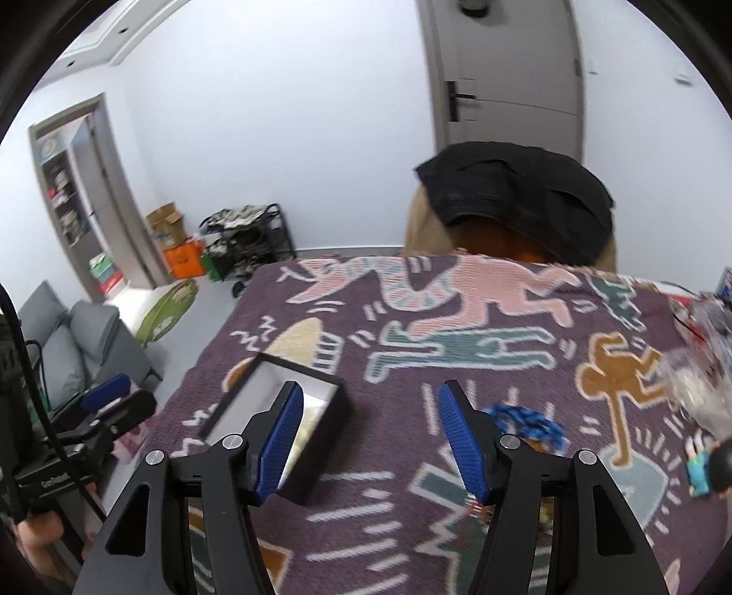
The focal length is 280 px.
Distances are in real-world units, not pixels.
- Please estimate how far pixel column 449, row 420 lies from pixel column 453, row 422.
- Around 0.5 cm.
- Pixel column 462, row 369 — depth?
- Maybe 29.9 cm.
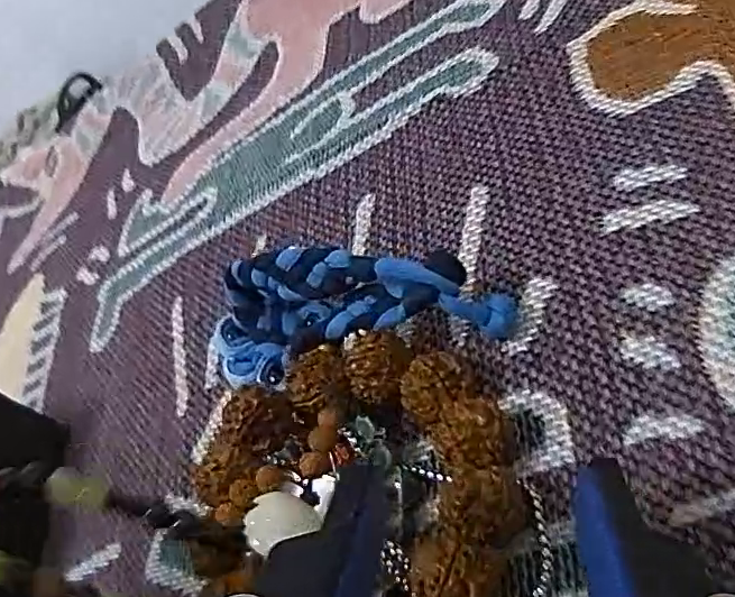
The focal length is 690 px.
- Please estimate how far pixel column 508, row 273 lies from pixel column 382, row 273.
- Around 3.6 cm.
- Pixel column 625, row 51 — depth?
- Maybe 20.2 cm.
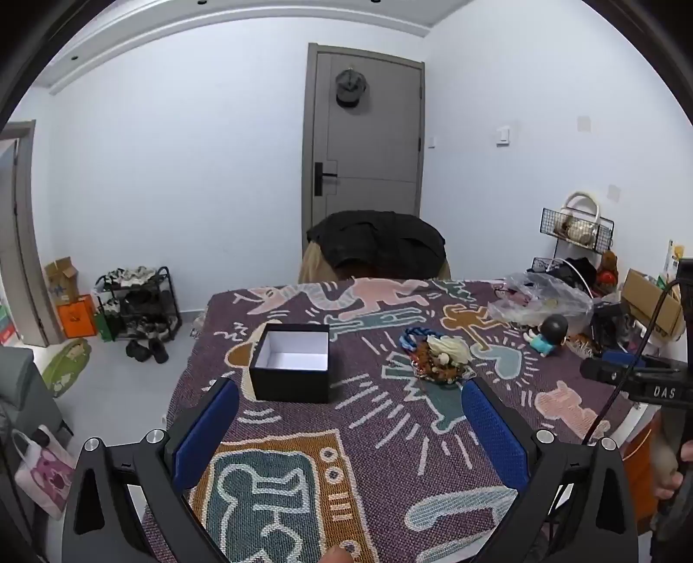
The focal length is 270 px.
- Please estimate how far pixel column 478, row 173 lies from pixel column 286, row 427.
- Around 149.0 cm.
- Pixel column 286, row 427 — depth?
- Maybe 30.2 cm.
